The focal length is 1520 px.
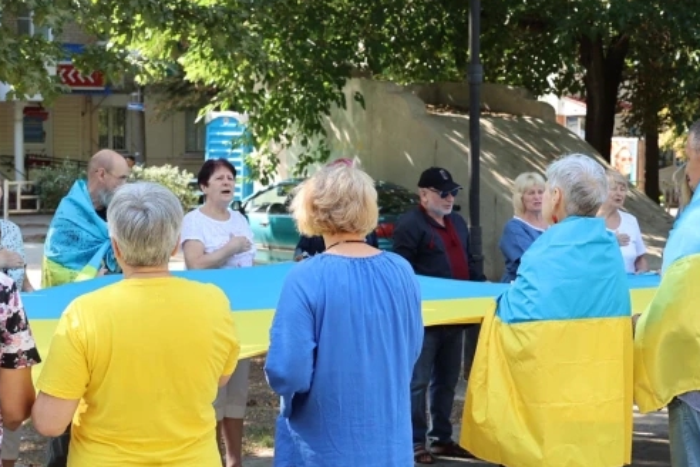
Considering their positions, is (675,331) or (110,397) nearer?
(110,397)

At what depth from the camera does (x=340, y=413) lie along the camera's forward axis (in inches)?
188

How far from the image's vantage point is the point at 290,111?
1765 cm

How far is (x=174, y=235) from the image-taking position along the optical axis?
429 centimetres

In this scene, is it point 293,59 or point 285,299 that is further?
point 293,59

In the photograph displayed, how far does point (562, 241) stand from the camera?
540 cm

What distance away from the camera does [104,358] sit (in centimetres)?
413

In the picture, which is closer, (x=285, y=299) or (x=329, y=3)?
(x=285, y=299)

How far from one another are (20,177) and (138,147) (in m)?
6.52

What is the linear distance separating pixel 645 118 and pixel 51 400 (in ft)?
71.1

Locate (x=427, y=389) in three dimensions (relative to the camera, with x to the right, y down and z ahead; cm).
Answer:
(52, 105, 1023)

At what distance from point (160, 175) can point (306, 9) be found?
10.4 metres

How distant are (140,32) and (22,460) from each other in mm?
3186

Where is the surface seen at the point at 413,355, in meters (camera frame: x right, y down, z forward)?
(0.21, 0.39, 4.91)

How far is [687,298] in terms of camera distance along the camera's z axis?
5.70 m

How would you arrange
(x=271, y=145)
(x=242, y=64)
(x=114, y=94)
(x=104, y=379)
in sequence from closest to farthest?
1. (x=104, y=379)
2. (x=242, y=64)
3. (x=271, y=145)
4. (x=114, y=94)

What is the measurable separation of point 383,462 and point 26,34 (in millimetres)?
6036

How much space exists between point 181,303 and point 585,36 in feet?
46.6

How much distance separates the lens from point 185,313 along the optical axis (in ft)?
13.8

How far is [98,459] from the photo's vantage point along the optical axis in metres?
4.20

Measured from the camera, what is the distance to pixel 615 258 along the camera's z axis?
18.0ft

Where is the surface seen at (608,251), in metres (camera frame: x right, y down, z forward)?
(0.93, 0.06, 5.46)

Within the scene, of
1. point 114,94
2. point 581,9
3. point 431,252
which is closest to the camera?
point 431,252
